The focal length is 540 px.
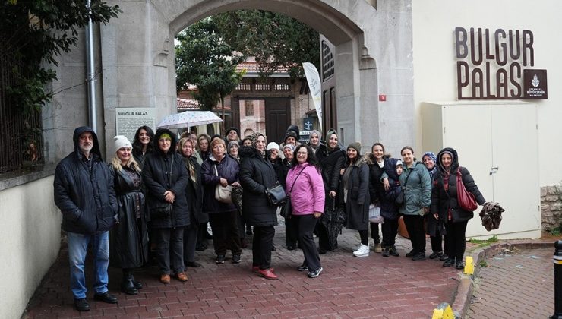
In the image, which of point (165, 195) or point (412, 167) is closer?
point (165, 195)

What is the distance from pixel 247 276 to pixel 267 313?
149 cm

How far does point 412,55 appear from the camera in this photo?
33.7ft

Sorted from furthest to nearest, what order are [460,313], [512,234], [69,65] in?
[512,234], [69,65], [460,313]

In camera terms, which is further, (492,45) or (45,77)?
(492,45)

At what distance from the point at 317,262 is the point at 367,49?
184 inches

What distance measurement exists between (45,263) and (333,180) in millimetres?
4179

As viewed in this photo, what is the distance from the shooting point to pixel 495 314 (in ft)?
20.8

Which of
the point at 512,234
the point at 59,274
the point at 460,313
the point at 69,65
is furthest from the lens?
the point at 512,234

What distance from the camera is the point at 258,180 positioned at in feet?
22.7

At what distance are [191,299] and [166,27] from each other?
4.81 m

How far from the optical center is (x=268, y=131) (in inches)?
1255

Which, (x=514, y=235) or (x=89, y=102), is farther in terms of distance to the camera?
(x=514, y=235)

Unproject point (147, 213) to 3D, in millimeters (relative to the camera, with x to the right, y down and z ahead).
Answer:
(-1568, 639, 6387)

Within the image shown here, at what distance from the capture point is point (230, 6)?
31.7ft

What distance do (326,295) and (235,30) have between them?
18081 millimetres

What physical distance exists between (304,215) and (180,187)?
1.63 m

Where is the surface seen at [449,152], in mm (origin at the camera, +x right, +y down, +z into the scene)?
(2339, -100, 7547)

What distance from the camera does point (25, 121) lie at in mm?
6922

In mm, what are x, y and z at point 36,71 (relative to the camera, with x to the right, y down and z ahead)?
(-3258, -1181, 7242)

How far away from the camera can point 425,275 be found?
23.7 feet

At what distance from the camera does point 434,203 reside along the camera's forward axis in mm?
7723

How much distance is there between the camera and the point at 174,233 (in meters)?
6.70
